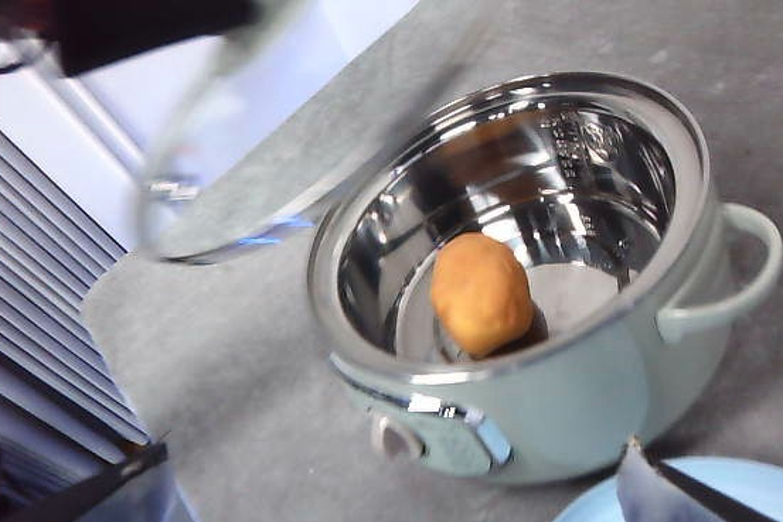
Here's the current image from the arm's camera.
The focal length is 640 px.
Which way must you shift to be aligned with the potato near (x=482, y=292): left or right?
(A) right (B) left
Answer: A
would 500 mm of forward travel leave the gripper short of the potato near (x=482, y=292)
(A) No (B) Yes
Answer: A
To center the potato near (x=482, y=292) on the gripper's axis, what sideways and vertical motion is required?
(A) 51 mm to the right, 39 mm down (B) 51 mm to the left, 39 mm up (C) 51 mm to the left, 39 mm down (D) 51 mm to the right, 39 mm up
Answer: A
